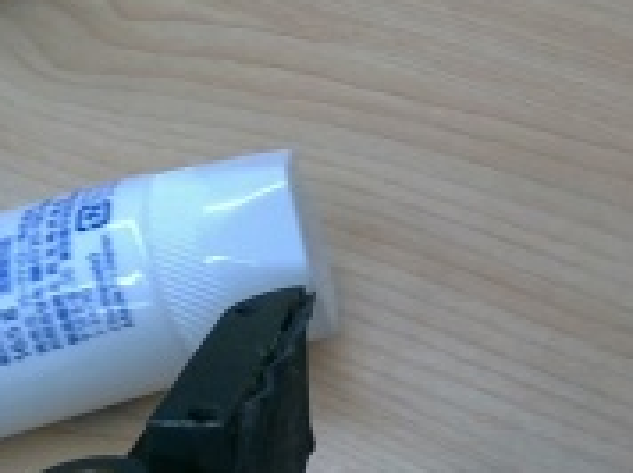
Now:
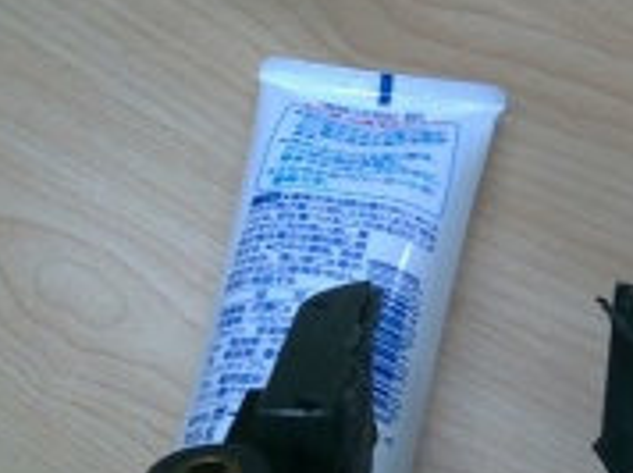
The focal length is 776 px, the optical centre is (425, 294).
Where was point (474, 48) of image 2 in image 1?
[174, 50]
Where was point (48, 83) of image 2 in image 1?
out of view
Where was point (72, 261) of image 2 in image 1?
out of view
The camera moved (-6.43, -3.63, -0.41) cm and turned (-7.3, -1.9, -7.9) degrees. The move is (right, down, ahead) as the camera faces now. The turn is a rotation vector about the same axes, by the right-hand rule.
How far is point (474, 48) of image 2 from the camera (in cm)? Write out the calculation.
Same point in image 1: (174, 50)
Lens distortion: small
With the camera's turn undone = (174, 50) rotated by (7.3, 1.9, 7.9) degrees = (234, -93)
Shift in x = 234 − 474 = -240 px
Pixels from centre = 234 − 425 = -191 px
Depth = (focal length × move right − pixels from centre × move ahead) / shift = (776 × (-6.43) − (-191) × (-0.41)) / (-240) = (-4989.68 − 78.31) / (-240) = -5067.99 / (-240) = 21.1 cm
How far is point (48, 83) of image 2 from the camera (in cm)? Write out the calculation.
Same point in image 1: out of view, so can't triangulate
Estimated depth ≈ 20.2 cm
